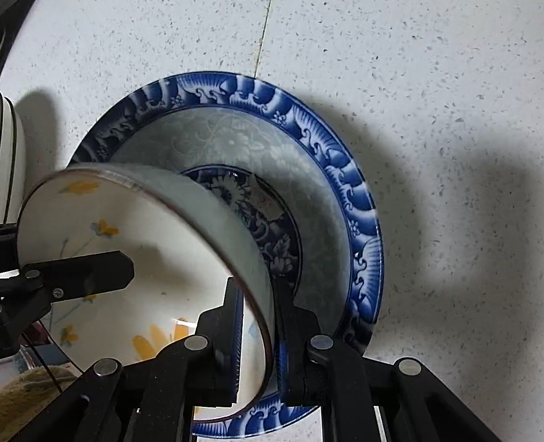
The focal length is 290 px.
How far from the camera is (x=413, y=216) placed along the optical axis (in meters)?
0.13

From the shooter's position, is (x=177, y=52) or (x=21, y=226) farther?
(x=177, y=52)

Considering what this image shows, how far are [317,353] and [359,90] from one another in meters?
0.13

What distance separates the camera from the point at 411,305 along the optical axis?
13.1cm

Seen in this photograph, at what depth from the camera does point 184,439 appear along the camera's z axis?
0.05 m

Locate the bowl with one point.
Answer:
[154,242]

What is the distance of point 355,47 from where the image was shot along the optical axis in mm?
142

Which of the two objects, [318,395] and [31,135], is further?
[31,135]

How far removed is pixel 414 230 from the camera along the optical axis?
0.13 metres

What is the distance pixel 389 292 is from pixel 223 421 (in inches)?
3.89

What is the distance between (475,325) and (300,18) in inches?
8.10

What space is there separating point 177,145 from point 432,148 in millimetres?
131

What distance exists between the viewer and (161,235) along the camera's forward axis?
0.13m

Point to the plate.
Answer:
(334, 187)

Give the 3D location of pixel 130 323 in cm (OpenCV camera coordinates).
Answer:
(-7.3, 5.5, 13.4)

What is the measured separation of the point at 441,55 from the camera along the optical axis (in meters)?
0.13

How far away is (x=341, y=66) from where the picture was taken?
0.470 ft

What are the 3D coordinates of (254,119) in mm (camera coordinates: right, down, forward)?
(-7, -45, 124)

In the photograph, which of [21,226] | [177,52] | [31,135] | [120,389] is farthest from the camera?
[31,135]
